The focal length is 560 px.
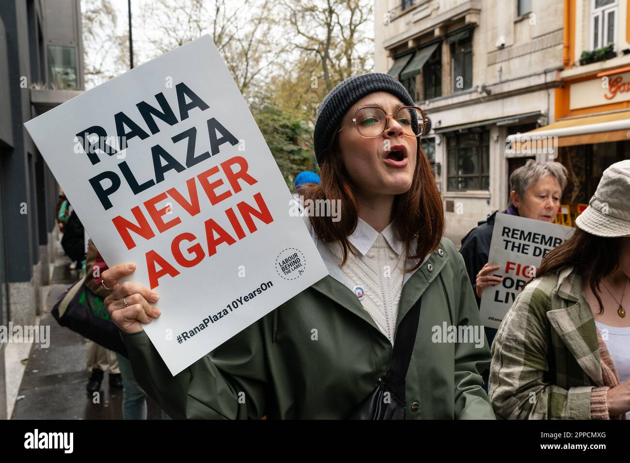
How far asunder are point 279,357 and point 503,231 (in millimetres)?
2095

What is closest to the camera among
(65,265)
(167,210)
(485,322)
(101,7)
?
(167,210)

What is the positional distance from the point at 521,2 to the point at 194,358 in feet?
66.5

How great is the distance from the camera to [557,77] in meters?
16.7

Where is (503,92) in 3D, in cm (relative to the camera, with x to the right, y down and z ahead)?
(655, -482, 1938)

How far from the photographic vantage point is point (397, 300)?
1.76m

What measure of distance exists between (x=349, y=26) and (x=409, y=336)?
24.2 m

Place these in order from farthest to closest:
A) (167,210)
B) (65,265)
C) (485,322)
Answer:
(65,265)
(485,322)
(167,210)

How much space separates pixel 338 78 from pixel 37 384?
21530 millimetres

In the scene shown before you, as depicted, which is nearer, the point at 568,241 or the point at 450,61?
the point at 568,241

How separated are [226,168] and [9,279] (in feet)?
23.6

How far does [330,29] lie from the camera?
72.1ft

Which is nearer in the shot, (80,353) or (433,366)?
(433,366)

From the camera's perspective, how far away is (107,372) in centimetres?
610

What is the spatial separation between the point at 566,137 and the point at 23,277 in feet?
40.1

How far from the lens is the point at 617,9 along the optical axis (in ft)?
47.0

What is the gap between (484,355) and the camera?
193cm

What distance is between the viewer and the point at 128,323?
1.46 m

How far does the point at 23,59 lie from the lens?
26.7ft

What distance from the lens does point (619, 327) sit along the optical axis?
73.9 inches

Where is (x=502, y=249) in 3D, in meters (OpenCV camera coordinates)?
(1.10, 0.11, 3.27)

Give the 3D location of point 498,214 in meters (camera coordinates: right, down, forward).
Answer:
(1.09, -0.10, 3.30)

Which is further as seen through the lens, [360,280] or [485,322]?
[485,322]
